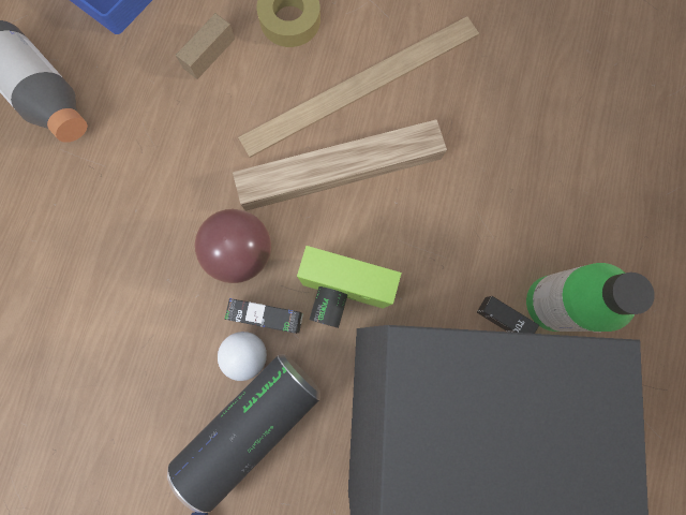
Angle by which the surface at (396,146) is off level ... 0 deg
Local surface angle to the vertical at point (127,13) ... 0 deg
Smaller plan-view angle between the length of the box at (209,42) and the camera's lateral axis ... 52 deg
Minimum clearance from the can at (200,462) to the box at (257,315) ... 20 millimetres
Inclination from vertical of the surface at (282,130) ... 89 deg
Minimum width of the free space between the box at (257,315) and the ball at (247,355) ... 7 millimetres
